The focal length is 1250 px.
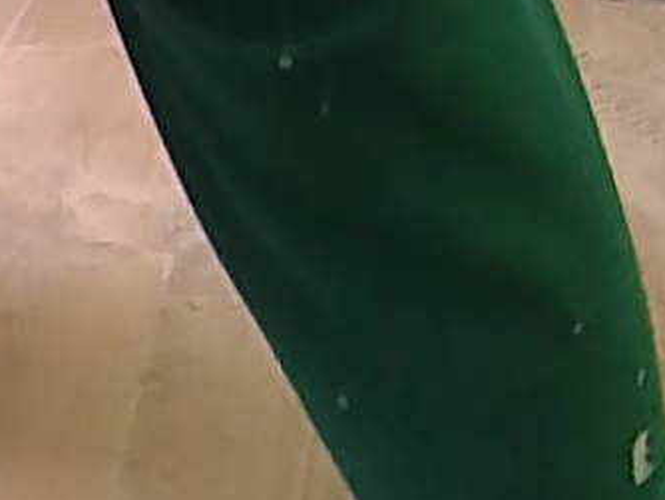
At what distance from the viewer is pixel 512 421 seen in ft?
1.034

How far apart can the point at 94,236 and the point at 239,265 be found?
534mm

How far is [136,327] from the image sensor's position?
75.5 cm

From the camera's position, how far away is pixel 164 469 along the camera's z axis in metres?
0.646

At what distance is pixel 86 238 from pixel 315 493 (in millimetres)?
305

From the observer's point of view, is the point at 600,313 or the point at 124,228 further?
the point at 124,228

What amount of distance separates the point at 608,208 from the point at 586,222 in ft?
0.036

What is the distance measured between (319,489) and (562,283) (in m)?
0.333

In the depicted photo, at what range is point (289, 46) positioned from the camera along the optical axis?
0.267 metres

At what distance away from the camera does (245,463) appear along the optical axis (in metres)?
0.636

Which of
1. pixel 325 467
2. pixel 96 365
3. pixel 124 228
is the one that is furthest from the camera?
pixel 124 228

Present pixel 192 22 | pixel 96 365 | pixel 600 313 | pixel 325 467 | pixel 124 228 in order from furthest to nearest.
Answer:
pixel 124 228, pixel 96 365, pixel 325 467, pixel 600 313, pixel 192 22

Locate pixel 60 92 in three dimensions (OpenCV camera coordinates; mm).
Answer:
(-224, -130, 1038)

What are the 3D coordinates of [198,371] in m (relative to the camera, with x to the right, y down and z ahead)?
(-0.074, 0.067, 0.705)

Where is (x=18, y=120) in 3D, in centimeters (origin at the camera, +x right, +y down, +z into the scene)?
(-24.7, -10.3, 99.5)

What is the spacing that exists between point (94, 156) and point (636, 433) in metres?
0.673

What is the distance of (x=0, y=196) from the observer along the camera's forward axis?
2.930 ft

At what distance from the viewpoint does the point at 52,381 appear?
0.729 meters

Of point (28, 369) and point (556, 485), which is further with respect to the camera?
point (28, 369)

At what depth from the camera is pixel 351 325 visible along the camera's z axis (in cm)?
30.8

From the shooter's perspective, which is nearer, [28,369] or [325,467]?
[325,467]

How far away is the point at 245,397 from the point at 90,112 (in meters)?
0.417

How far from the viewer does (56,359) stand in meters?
0.746
